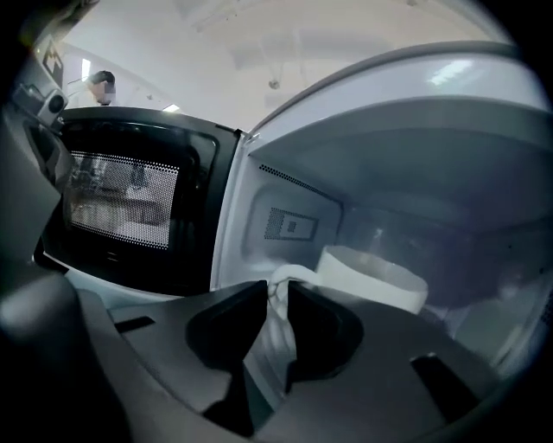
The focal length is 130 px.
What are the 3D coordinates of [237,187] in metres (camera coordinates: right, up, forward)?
(-0.048, 0.036, 0.148)

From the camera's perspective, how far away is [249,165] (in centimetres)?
14.6

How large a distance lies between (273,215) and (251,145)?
4.37 inches

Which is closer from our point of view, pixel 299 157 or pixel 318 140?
pixel 318 140

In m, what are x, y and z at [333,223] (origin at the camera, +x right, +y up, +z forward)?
(0.139, -0.015, 0.305)

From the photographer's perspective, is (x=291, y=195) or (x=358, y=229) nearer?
(x=291, y=195)

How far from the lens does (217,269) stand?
16.1 cm

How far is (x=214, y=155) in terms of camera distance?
0.135 meters

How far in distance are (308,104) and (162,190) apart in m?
0.180

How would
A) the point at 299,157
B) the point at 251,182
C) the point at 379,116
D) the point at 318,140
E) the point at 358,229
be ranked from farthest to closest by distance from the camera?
the point at 358,229
the point at 251,182
the point at 299,157
the point at 318,140
the point at 379,116

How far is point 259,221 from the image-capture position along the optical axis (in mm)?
194

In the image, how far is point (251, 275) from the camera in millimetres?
183

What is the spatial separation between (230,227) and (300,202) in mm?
135

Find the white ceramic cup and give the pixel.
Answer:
(371, 278)

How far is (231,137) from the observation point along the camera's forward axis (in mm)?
136

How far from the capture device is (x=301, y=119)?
74 mm

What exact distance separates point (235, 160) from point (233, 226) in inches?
3.14

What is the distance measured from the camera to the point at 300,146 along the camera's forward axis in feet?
0.344
